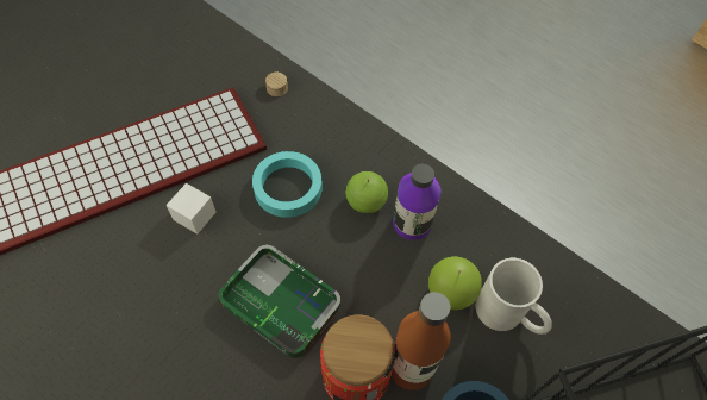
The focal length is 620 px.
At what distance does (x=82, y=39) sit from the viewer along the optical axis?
108.4 cm

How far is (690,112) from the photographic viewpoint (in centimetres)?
182.0

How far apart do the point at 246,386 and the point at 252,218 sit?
0.246 meters

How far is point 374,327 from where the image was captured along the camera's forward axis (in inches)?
27.83

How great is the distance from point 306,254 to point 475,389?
30.5 centimetres

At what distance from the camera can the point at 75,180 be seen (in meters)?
0.924

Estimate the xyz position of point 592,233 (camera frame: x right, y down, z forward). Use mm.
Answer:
(637, 90, 1602)

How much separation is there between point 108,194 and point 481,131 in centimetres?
113.0

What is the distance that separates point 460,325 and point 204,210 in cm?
39.4

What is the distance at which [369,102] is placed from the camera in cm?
180.7

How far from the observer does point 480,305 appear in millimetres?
826

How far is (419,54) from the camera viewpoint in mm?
1909

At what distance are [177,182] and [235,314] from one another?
0.759 feet

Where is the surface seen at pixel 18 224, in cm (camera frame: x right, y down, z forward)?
(-46.5, 3.5, 88.9)

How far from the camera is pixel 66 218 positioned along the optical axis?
896mm

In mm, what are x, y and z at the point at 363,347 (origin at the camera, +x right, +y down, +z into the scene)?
(12, 168, 695)

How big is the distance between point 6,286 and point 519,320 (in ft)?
2.275

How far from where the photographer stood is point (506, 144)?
1.743 meters
